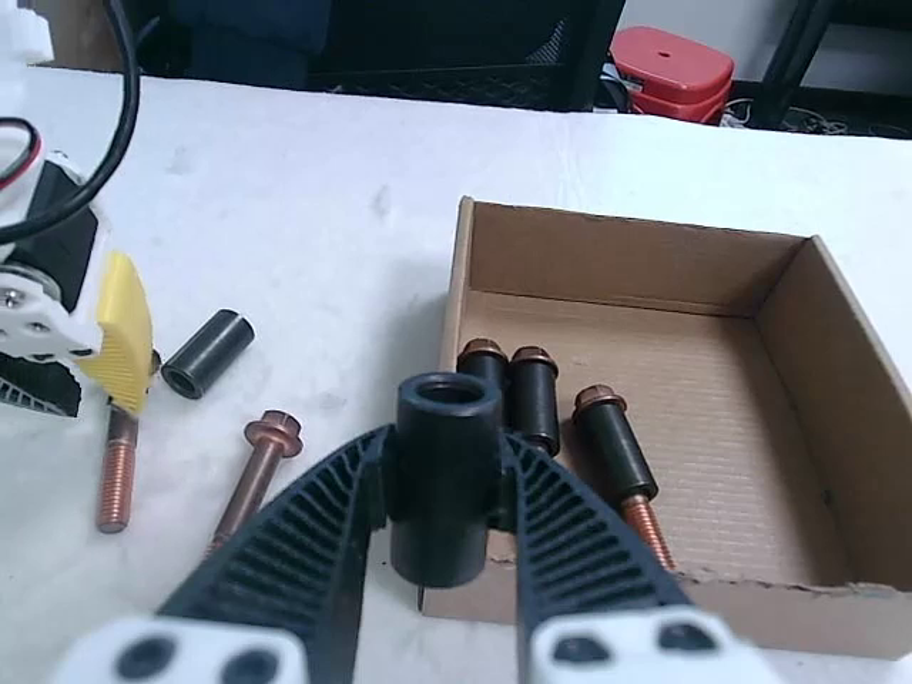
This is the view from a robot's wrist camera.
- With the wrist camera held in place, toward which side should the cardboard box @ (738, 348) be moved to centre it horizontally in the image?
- Left
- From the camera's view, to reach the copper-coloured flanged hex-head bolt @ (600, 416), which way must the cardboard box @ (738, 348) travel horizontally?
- Left
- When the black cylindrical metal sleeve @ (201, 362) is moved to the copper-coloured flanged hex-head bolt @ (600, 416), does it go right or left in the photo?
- Right
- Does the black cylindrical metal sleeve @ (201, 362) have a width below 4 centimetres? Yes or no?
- Yes
